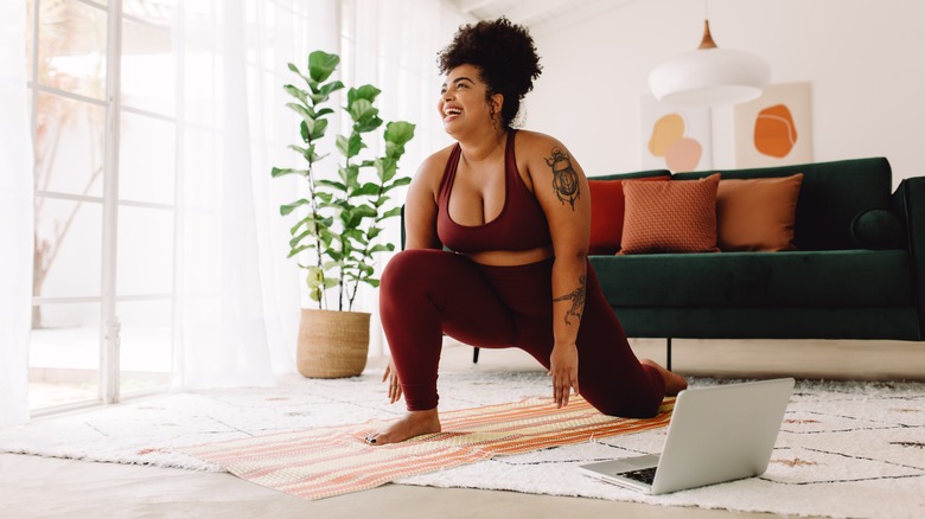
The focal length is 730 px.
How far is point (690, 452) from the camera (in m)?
1.18
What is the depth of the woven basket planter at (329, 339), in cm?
297.7
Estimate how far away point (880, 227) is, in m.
2.53
